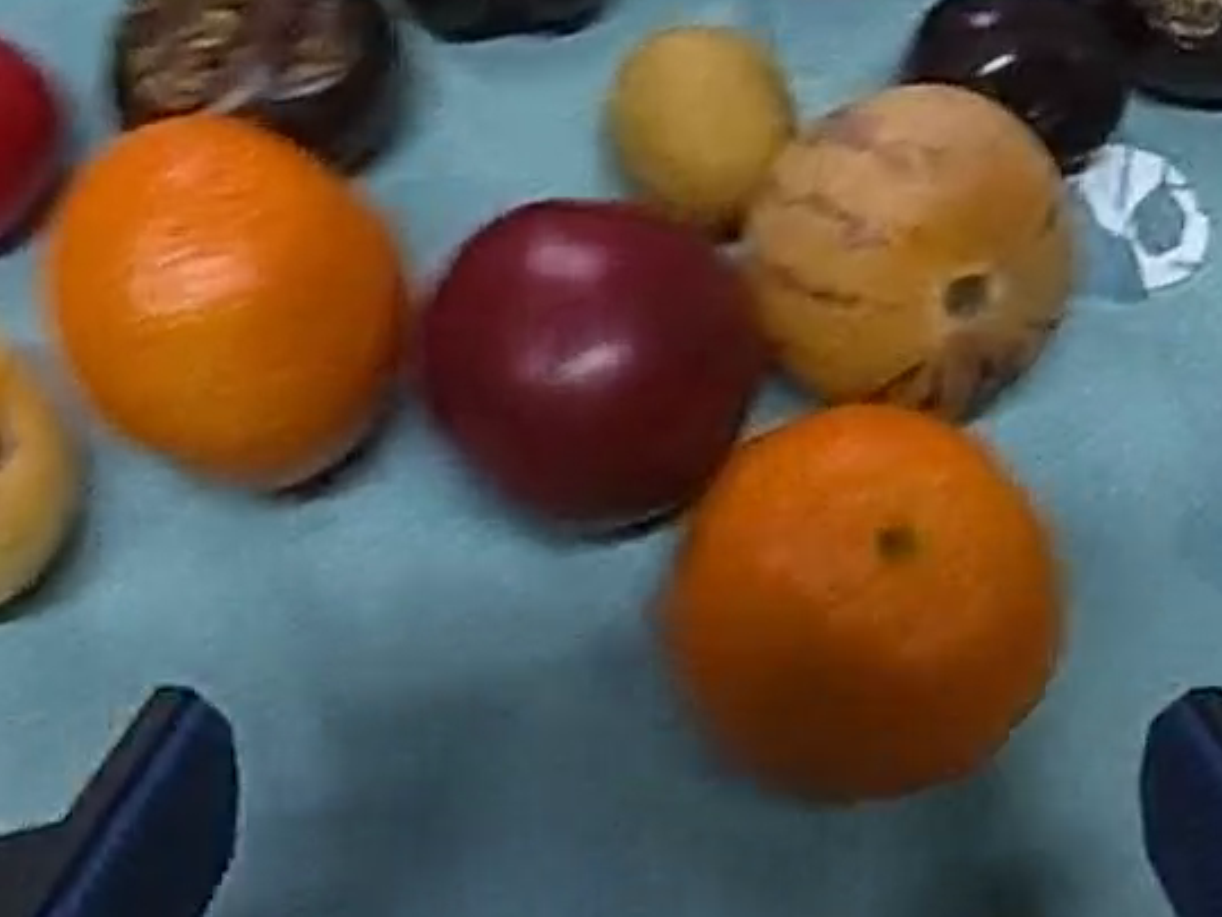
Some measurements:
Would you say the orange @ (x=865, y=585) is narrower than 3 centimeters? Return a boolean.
False

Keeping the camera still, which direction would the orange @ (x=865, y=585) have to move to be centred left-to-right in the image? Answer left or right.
Left

